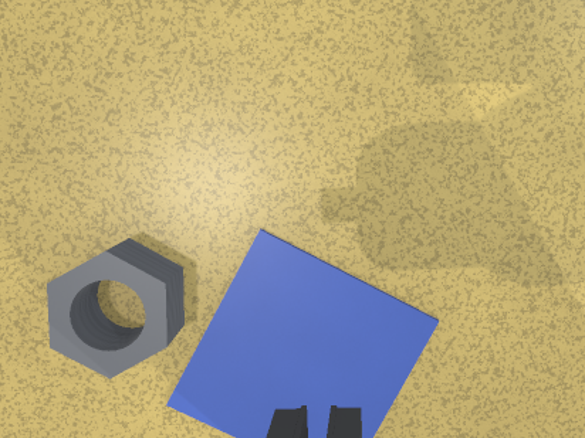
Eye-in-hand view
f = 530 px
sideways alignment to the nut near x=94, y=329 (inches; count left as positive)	+4
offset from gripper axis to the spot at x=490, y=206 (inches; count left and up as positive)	-2, +1
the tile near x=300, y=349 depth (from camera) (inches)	8
